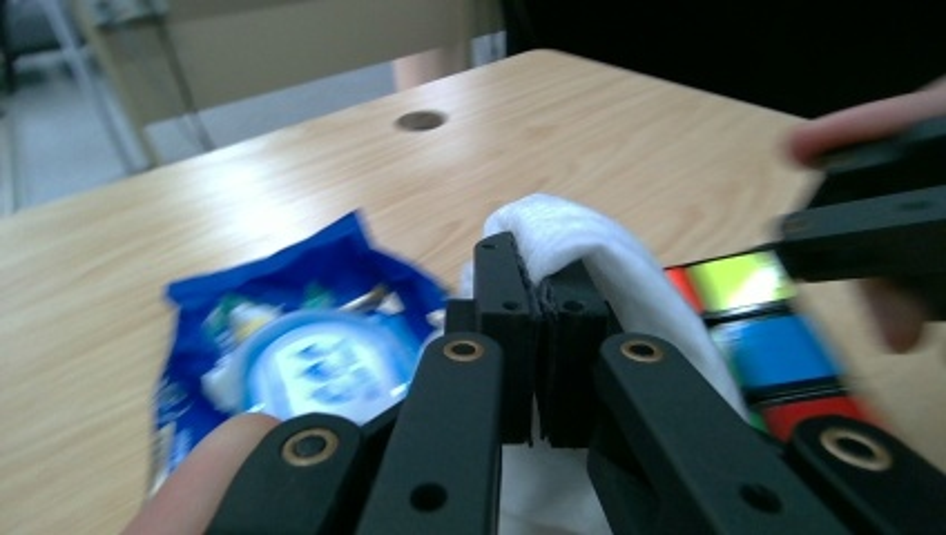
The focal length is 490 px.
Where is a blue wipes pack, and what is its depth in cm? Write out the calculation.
Location: (306, 326)
Edge pixels: (157, 395), (440, 286)
Size in pixels = sqrt((440 - 157)**2 + (395 - 286)**2) = 303 px
Actual size ~ 14.0 cm
Distance from the camera = focal length * actual size / size in pixels = 490 * 14.0 / 303 = 22.6 cm
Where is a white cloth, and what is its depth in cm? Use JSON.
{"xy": [563, 232], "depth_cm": 10.0}
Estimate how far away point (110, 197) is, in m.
0.383
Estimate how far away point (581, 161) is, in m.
0.393
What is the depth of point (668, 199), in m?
0.344
